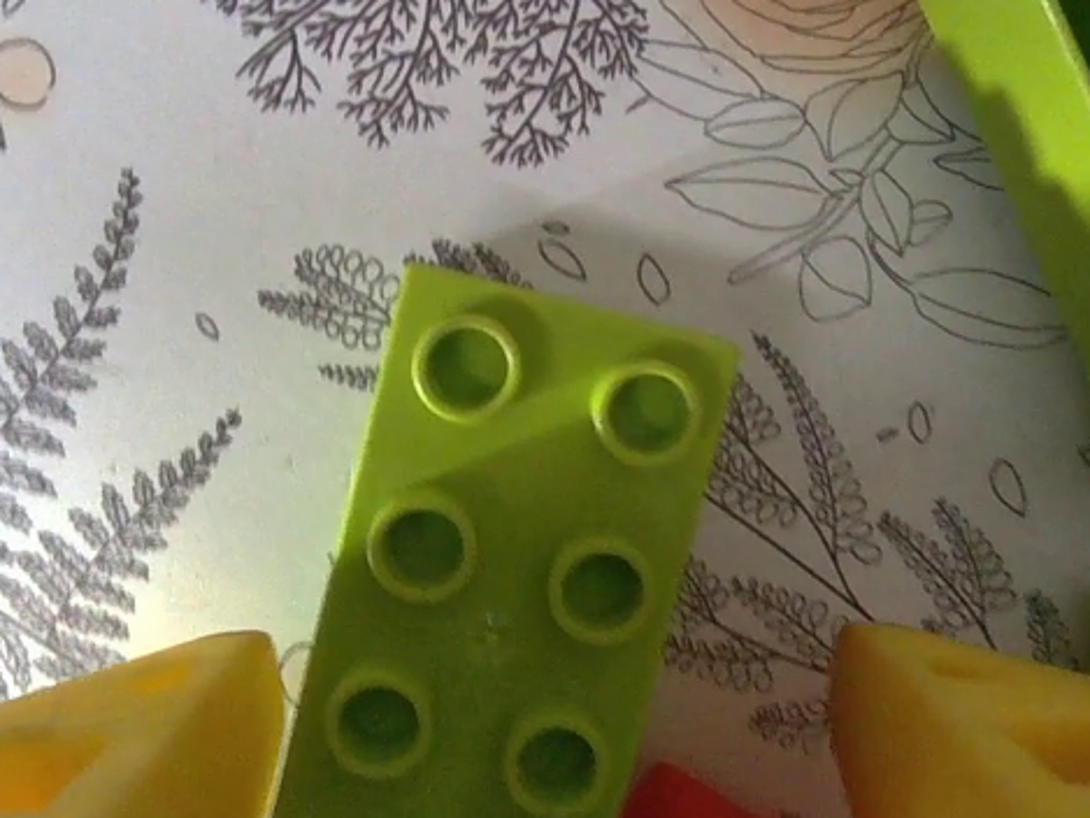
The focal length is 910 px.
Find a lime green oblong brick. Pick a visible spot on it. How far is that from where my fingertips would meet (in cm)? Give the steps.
Where the fingertips would meet: at (557, 672), depth ≈ 9.3 cm
Lime green oblong brick: at (493, 630), depth ≈ 8.2 cm
Ahead = object depth − fingertip depth = 8.2 − 9.3 = -1.1 cm
Right of the fingertips ≈ -0.6 cm
Down from the fingertips ≈ -0.8 cm
Straight-line distance = √(ahead² + right² + down²) = √((-1.1)² + (-0.6)² + (-0.8)²) = 1.5 cm
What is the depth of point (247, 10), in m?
0.098
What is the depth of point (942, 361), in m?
0.103
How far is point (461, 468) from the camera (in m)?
0.081
